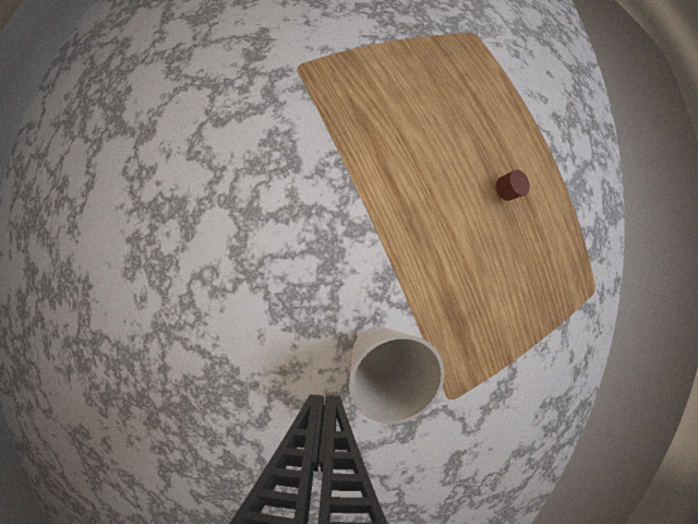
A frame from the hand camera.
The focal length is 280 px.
Want to know: the cup or the cylinder, nearer the gripper tips? Answer: cup
The spot at pixel (577, 252): left or right of the hand? Answer: right
Hey, is the spot at pixel (485, 336) within 60 cm of your fingertips right now? Answer: Yes
Am I, at my fingertips, closer than 7 cm to the spot at pixel (407, 392)? Answer: No
Tell me how much farther the gripper must advance to line up with the spot at pixel (577, 252). In centimetres, please. Answer: 20.0
Based on the wrist camera, what up or down move of the end effector aligns it with the spot at pixel (577, 252)? In centimetres, please. Count down as positive. Answer: -0.7
